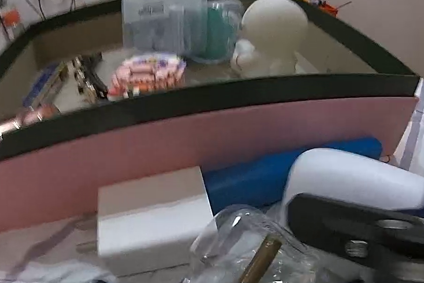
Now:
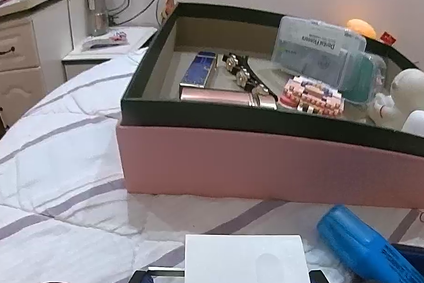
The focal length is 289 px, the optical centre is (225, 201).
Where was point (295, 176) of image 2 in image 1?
[79, 185]
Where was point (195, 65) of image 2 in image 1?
[38, 84]
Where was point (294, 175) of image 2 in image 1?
[77, 184]
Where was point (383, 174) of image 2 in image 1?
[191, 148]
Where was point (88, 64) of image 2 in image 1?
hidden
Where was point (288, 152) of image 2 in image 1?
[51, 165]
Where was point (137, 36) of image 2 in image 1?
hidden
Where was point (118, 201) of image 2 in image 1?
out of view
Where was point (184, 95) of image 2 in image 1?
out of view
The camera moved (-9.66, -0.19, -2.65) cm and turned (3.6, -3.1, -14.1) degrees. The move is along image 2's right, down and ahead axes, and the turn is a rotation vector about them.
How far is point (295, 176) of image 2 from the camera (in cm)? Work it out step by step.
Same point in image 1: (79, 185)
Lens distortion: too large to triangulate
Depth by eye ≈ 15.3 cm
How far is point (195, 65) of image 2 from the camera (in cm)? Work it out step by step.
Same point in image 1: (38, 84)
Lens distortion: too large to triangulate
Depth by eye ≈ 23.7 cm
